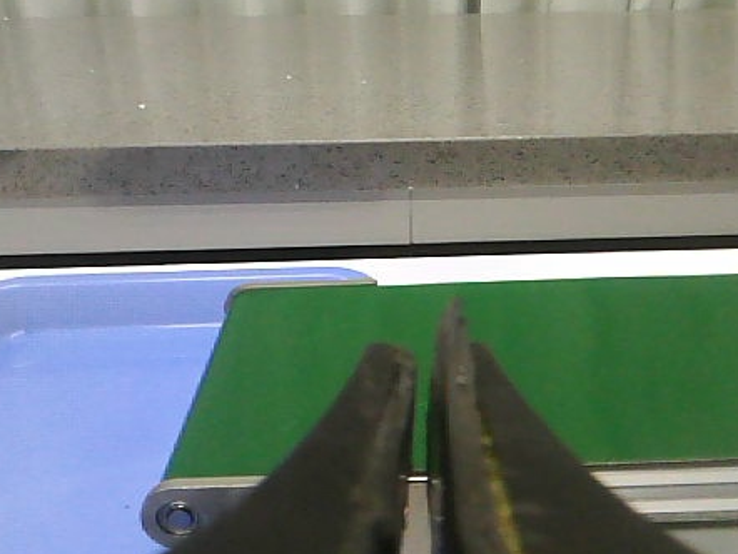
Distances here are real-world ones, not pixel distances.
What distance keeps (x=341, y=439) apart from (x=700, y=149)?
1.844ft

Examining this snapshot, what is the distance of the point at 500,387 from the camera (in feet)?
0.33

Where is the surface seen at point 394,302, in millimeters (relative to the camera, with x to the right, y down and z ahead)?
(13, 13, 426)

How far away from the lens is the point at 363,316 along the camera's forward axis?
1.358 ft

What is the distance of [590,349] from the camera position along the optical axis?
1.231 feet

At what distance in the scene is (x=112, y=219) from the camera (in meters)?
0.63

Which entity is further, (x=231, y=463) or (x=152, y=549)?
(x=152, y=549)

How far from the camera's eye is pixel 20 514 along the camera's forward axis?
40.2 centimetres

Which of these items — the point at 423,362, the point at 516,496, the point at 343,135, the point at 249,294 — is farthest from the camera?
the point at 343,135

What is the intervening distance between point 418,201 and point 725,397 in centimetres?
32.1

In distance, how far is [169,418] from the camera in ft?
1.51

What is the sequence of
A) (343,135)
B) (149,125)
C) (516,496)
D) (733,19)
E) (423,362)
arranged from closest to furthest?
1. (516,496)
2. (423,362)
3. (343,135)
4. (149,125)
5. (733,19)

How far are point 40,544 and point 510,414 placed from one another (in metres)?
0.35

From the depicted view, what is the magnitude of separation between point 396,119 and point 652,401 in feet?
1.21

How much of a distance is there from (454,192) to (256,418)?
0.31 m

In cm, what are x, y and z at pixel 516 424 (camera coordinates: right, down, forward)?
(1.6, 1.6, 9.0)

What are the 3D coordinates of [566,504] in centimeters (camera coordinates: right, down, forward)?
(1.8, 2.0, 7.5)

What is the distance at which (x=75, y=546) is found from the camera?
381 millimetres

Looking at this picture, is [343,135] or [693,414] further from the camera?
[343,135]

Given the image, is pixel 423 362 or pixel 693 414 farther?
pixel 423 362

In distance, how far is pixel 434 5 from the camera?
115.5 centimetres

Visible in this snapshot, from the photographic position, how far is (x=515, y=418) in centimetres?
9.2

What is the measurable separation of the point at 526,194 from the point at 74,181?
13.10 inches
